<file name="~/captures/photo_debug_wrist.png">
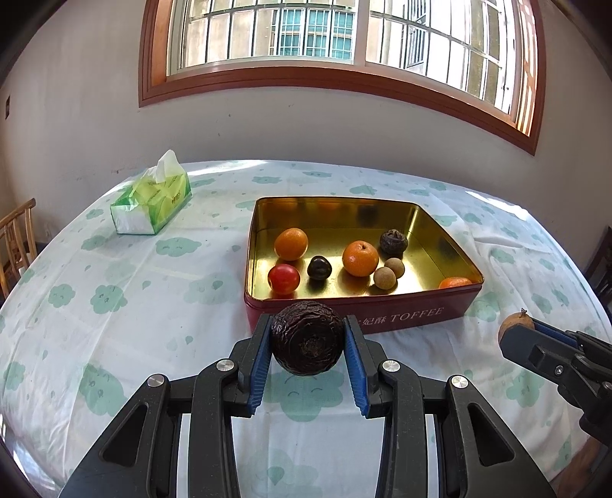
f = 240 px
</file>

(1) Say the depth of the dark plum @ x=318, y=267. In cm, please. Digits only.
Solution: 23.9
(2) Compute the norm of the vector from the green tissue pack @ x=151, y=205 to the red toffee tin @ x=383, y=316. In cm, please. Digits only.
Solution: 32.6
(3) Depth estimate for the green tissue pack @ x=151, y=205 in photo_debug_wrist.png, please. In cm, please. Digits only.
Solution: 27.8
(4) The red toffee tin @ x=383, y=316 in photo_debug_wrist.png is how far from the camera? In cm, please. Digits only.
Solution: 18.5
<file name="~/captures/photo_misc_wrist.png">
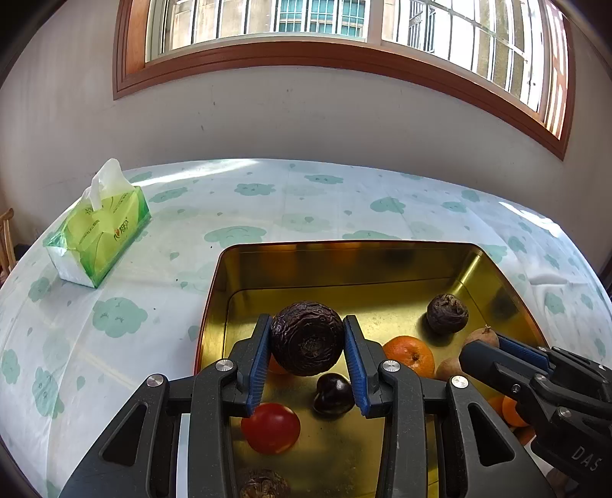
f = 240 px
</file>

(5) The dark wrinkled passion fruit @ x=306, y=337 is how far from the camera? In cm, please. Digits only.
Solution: 10.2
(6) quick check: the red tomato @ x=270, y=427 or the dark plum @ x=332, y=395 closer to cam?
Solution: red tomato
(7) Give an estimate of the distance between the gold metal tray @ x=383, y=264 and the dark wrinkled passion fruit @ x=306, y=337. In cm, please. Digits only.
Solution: 11.5
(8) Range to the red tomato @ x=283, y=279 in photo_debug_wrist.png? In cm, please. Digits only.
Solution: 21.7
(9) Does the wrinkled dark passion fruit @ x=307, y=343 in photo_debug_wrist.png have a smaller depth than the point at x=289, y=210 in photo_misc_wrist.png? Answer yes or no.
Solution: Yes
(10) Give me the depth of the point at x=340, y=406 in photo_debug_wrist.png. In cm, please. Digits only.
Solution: 14.7
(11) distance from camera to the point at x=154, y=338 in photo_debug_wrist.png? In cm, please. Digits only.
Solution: 17.3
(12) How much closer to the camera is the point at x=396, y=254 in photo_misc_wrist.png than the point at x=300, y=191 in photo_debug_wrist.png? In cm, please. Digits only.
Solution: 25.0
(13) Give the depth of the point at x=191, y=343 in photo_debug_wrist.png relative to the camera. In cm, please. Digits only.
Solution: 17.7
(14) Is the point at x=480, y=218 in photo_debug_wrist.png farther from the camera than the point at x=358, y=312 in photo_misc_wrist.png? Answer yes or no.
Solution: Yes
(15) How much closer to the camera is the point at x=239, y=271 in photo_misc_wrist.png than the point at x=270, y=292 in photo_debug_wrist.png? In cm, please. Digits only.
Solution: 5.8
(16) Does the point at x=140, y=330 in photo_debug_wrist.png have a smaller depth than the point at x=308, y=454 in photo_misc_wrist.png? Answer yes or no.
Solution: No
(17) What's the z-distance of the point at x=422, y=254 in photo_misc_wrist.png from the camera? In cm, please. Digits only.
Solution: 18.9
